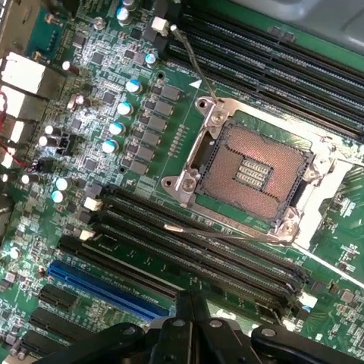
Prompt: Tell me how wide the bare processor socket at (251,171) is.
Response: Around 2.3 inches.

